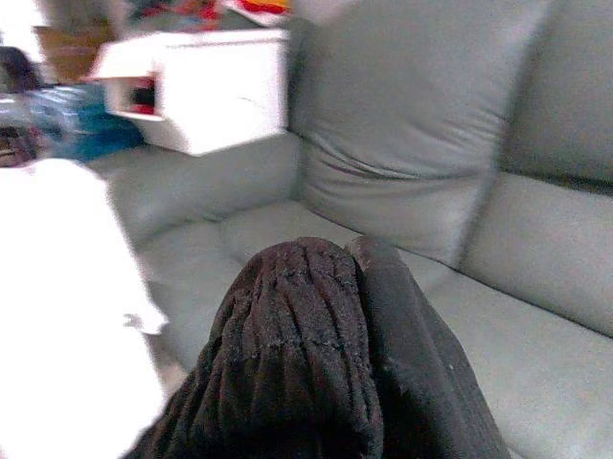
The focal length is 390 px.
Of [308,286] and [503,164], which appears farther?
[503,164]

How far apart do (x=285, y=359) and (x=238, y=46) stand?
100.5cm

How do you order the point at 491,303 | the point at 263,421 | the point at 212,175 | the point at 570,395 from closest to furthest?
1. the point at 263,421
2. the point at 570,395
3. the point at 491,303
4. the point at 212,175

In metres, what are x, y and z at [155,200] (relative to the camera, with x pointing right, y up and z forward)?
(-0.339, 0.057, 0.866)

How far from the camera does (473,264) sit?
814 millimetres

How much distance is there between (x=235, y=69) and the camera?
95.5 centimetres

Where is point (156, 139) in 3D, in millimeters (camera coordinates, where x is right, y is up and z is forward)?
(-394, 228, 1013)

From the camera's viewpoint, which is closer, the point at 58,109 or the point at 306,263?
the point at 306,263

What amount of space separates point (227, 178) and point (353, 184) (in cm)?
31.5

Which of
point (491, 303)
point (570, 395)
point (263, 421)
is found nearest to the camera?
point (263, 421)

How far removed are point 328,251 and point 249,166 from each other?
959mm

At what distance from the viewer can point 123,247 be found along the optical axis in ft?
2.194

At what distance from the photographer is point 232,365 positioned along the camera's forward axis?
0.063m

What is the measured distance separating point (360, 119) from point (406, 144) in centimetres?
13.2

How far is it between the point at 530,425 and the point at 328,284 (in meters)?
0.591

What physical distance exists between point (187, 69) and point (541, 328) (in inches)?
34.91

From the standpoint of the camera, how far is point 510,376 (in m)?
0.572

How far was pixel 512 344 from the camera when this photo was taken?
0.624 metres

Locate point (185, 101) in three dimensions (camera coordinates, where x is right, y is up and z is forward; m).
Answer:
(-0.282, 0.290, 0.898)

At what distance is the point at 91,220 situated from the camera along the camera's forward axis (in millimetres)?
579

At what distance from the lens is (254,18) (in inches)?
48.39

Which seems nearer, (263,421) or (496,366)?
(263,421)

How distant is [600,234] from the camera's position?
0.668 m
